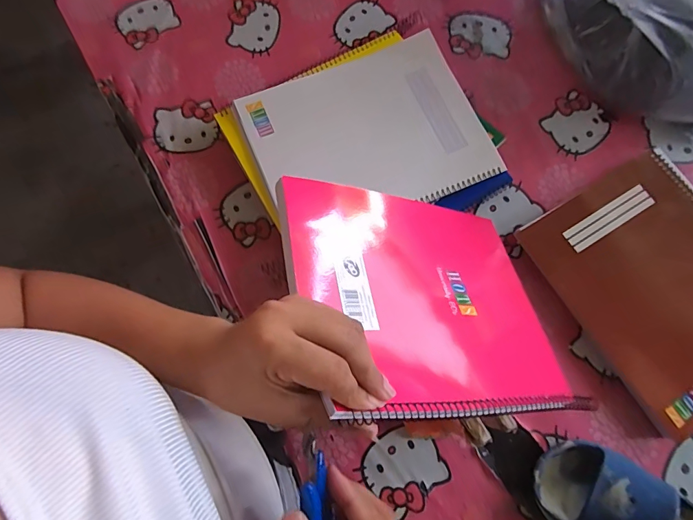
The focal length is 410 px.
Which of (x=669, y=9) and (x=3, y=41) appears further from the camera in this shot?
(x=3, y=41)

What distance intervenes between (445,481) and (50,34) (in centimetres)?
191.7

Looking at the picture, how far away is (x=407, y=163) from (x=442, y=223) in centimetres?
9.5

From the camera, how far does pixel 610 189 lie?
471 millimetres

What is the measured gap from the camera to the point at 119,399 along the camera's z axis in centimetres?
18.9

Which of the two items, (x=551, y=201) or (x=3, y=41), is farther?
(x=3, y=41)

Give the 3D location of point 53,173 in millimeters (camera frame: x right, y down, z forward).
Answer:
(-1020, -300, 1421)

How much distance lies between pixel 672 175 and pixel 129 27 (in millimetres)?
709

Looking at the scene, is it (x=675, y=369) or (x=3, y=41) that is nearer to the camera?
(x=675, y=369)

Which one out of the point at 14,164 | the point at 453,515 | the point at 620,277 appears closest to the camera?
the point at 453,515

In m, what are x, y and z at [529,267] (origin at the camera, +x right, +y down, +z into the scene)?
(0.205, 0.009, 0.465)

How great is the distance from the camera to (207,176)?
0.488 m

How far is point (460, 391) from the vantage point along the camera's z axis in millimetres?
298

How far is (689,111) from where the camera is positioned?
1.560ft

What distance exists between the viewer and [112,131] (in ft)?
4.746

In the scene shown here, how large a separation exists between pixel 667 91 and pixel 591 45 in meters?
0.104

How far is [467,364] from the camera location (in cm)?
31.6

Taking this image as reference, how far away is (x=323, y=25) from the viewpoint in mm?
551

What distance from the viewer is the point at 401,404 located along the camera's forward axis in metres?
0.261

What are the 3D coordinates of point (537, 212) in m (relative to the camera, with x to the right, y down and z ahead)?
(0.221, -0.055, 0.481)

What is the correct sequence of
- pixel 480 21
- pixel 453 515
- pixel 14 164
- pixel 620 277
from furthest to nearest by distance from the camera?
pixel 14 164 > pixel 480 21 > pixel 620 277 > pixel 453 515

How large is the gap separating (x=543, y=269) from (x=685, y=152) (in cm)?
24.0

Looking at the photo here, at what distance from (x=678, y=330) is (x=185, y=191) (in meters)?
0.559
